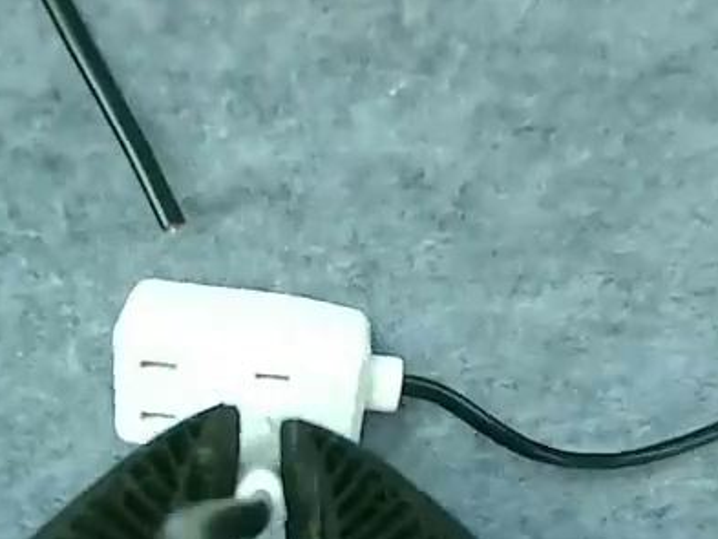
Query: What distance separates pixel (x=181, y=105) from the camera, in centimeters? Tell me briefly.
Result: Around 15.4 centimeters.
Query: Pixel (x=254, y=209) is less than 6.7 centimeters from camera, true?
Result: no
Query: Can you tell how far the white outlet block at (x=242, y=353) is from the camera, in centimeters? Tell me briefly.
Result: Close to 15.4 centimeters.
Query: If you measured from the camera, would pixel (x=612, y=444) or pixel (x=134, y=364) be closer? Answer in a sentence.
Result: That's pixel (x=134, y=364).
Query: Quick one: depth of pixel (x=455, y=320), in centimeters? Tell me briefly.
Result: About 17.0 centimeters.
